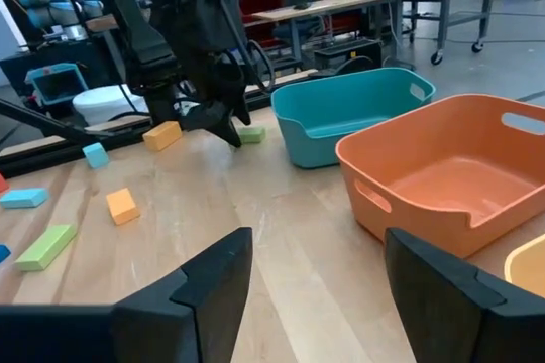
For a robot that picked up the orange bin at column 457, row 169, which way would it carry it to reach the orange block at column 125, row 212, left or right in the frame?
Left
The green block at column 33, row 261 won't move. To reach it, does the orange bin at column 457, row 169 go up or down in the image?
Down
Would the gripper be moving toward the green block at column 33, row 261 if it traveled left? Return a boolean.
True
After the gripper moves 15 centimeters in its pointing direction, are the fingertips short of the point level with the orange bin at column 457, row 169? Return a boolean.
True
